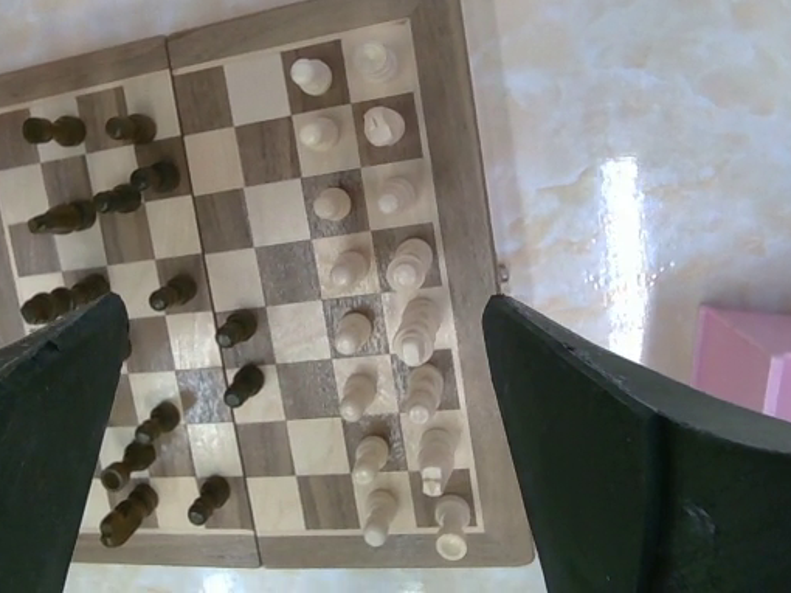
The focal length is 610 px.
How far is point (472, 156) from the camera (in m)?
0.279
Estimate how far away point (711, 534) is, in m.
0.066
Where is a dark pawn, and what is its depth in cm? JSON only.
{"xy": [216, 491], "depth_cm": 32.3}
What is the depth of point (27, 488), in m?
0.097
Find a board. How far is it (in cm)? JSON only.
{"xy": [236, 227], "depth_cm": 31.0}
